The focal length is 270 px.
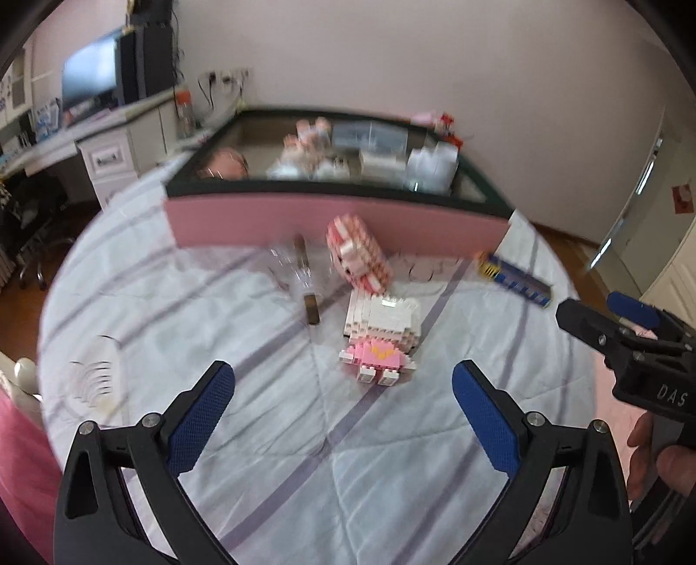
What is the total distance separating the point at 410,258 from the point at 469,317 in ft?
0.221

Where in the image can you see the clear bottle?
[302, 278]

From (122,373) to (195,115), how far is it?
1466mm

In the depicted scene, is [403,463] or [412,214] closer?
[403,463]

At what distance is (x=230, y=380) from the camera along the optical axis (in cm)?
10.2

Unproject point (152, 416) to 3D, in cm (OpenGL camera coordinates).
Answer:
(-6.1, -4.2, -6.2)

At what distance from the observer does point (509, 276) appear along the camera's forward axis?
0.660ft

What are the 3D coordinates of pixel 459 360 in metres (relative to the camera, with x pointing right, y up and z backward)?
(0.075, -0.047, -0.155)

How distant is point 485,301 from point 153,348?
238mm

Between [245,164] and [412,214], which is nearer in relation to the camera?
[412,214]

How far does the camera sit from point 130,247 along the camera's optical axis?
178mm

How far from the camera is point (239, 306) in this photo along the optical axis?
0.161 metres

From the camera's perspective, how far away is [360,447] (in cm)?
11.5

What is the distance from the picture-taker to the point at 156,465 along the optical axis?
0.142 ft

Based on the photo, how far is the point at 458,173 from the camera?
270 millimetres

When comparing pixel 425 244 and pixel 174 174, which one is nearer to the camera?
pixel 174 174

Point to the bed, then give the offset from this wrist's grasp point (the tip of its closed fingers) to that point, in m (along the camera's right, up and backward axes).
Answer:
[196,313], offset (-0.092, 0.017, -0.021)

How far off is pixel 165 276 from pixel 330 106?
132.6 centimetres

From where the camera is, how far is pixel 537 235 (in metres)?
0.282
